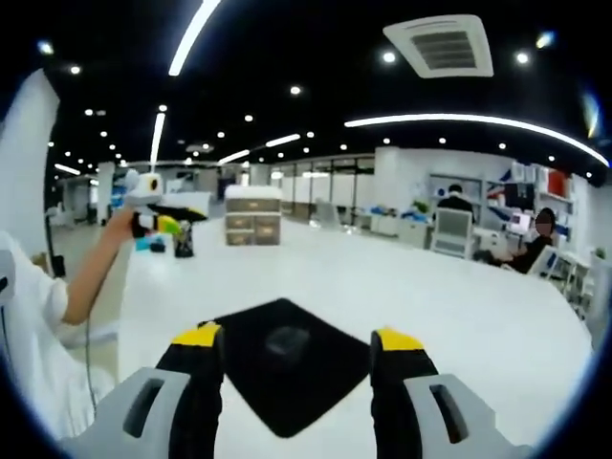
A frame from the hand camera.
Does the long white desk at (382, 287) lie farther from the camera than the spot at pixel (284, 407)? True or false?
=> true
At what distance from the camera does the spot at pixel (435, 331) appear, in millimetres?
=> 295 millimetres
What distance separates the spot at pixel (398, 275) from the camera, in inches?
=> 22.5 inches
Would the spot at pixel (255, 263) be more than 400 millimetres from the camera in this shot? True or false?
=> true
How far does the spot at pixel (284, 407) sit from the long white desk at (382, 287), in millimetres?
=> 411 millimetres
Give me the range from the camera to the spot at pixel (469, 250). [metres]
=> 1.666 metres
